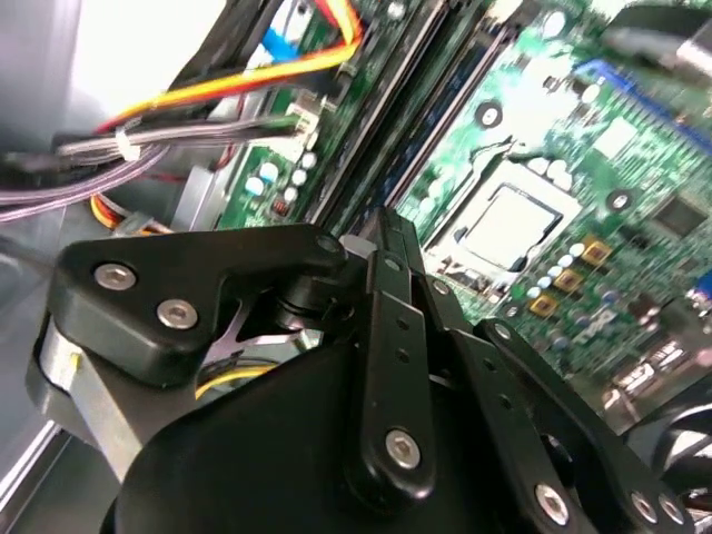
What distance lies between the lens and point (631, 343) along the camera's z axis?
0.807 feet

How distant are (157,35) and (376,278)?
0.513ft

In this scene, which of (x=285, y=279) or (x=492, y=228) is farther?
(x=492, y=228)

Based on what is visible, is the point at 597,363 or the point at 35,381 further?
the point at 597,363

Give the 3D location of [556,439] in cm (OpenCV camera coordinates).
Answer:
(4.6, 4.0, 9.8)

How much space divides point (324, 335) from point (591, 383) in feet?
0.703

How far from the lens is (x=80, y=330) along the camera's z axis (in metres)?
0.069

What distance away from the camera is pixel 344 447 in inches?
2.59

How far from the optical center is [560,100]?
177 millimetres

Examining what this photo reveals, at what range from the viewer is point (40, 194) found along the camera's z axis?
0.133 meters

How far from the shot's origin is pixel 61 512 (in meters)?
0.199

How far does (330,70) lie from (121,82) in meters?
0.111

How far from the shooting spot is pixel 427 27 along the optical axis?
14.9cm

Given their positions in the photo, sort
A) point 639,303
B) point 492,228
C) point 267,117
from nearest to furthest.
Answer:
point 267,117
point 492,228
point 639,303

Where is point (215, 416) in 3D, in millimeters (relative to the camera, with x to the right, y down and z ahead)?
(-20, 22, 62)

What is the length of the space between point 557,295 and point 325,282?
0.165 meters

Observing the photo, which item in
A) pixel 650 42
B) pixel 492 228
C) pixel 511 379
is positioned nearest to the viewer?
pixel 511 379

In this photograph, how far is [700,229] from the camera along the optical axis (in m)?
0.206

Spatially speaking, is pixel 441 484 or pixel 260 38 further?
pixel 260 38

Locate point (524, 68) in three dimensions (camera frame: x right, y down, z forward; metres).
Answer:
(0.066, -0.076, 0.171)

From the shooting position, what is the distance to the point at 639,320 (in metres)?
0.225

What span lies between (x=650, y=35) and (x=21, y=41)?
0.238 meters

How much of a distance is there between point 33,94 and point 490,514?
24.6cm
